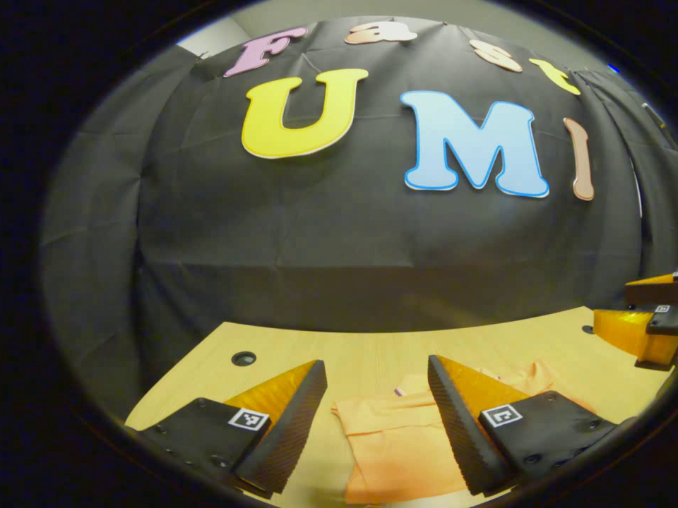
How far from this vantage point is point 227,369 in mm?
356

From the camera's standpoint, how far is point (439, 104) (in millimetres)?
383

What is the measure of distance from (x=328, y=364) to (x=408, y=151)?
20.60 inches

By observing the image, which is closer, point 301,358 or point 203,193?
point 301,358

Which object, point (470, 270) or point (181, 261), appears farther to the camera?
point (181, 261)

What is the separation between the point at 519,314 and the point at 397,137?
585 millimetres

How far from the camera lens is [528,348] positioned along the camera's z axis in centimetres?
31.2

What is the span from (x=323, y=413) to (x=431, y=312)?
331 mm

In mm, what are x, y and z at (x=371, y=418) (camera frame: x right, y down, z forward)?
(34, 271, 244)

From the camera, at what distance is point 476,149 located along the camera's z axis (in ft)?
1.274

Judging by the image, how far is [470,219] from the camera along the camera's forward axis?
0.409m

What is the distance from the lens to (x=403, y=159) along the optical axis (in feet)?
1.406

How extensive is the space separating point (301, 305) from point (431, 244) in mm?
324

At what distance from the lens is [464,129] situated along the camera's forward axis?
0.387 meters

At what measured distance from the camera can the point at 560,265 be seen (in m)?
0.372

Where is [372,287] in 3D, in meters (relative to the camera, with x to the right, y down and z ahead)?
(0.070, 0.080, 0.465)
